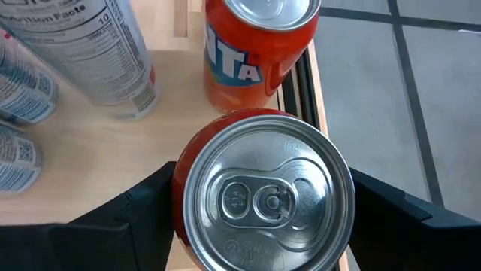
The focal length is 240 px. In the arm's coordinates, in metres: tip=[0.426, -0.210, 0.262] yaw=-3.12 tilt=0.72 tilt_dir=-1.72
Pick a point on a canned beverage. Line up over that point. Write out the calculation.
Canned beverage: at (263, 203)
Spot straight below the gripper: (262, 174)
Error right in the picture ≈ -0.006 m
Error up in the picture ≈ -0.014 m
Picture right, in the arm's axes = (cos(yaw), sin(yaw)) = (cos(-3.12), sin(-3.12)) = (-1.000, -0.022)
Picture up, in the arm's axes = (-sin(yaw), cos(yaw)) = (0.022, -1.000)
Move = error right × picture right + error up × picture up = -0.006 × (-1.000, -0.022) + (-0.014) × (0.022, -1.000) = (0.006, 0.014) m
Target = tip + move = (0.426, -0.210) + (0.006, 0.014) = (0.432, -0.196) m
Distance to move = √(0.006² + 0.014²) = 0.015 m
Lined up to begin with (within 0.02 m)? 0.015 < 0.02, so yes
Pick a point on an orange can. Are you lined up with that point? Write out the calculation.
Orange can: at (255, 53)
Spot straight below the gripper: (262, 174)
Error right in the picture ≈ -0.002 m
Error up in the picture ≈ 0.064 m
Picture right, in the arm's axes = (cos(yaw), sin(yaw)) = (cos(-3.12), sin(-3.12)) = (-1.000, -0.022)
Picture up, in the arm's axes = (-sin(yaw), cos(yaw)) = (0.022, -1.000)
Move = error right × picture right + error up × picture up = -0.002 × (-1.000, -0.022) + 0.064 × (0.022, -1.000) = (0.003, -0.064) m
Target = tip + move = (0.426, -0.210) + (0.003, -0.064) = (0.429, -0.274) m
Distance to move = √(0.003² + (-0.064)²) = 0.064 m
Lined up (within 0.02 m)? 0.064 ≥ 0.02, so no
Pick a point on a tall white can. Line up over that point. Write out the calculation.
Tall white can: at (98, 53)
Spot straight below the gripper: (262, 174)
Error right in the picture ≈ -0.081 m
Error up in the picture ≈ 0.059 m
Picture right, in the arm's axes = (cos(yaw), sin(yaw)) = (cos(-3.12), sin(-3.12)) = (-1.000, -0.022)
Picture up, in the arm's axes = (-sin(yaw), cos(yaw)) = (0.022, -1.000)
Move = error right × picture right + error up × picture up = -0.081 × (-1.000, -0.022) + 0.059 × (0.022, -1.000) = (0.082, -0.057) m
Target = tip + move = (0.426, -0.210) + (0.082, -0.057) = (0.508, -0.267) m
Distance to move = √(0.082² + (-0.057)²) = 0.100 m
Lined up to begin with (within 0.02 m)? 0.100 ≥ 0.02, so no
